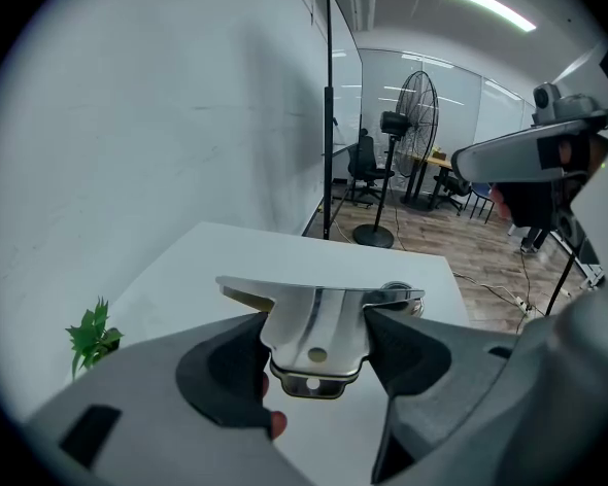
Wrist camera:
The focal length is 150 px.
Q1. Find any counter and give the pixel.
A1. column 240, row 252

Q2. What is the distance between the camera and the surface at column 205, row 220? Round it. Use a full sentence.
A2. Relative to the camera, the surface at column 205, row 220 sits at a depth of 0.47 m.

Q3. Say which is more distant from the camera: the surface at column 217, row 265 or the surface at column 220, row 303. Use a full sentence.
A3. Ranking the surface at column 217, row 265 and the surface at column 220, row 303 by depth, the farther comes out as the surface at column 217, row 265.

